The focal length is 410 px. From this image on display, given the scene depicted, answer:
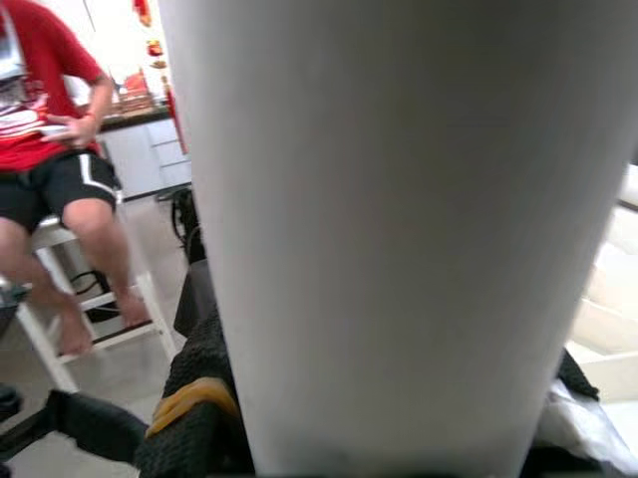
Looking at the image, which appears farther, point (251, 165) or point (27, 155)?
point (27, 155)

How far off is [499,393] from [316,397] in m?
0.03

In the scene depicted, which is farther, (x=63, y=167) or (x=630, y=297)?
(x=63, y=167)

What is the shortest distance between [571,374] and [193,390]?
0.06 metres

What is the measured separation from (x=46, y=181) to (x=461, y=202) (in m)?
1.21

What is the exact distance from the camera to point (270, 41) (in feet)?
0.13

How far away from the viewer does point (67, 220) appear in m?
0.97

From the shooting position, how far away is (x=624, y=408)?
244 millimetres

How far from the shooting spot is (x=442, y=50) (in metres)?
0.04

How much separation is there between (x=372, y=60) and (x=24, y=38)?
1.30 meters

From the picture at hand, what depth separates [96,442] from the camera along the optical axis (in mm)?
200

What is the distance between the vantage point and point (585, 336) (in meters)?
0.29

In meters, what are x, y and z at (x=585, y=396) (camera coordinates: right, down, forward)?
(0.044, 0.027, 0.066)

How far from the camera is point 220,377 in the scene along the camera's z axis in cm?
6.5

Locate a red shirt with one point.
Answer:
(50,119)

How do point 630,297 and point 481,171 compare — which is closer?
point 481,171

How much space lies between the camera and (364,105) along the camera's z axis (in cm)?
4.0

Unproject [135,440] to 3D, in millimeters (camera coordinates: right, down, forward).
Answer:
(-87, 99, 195)
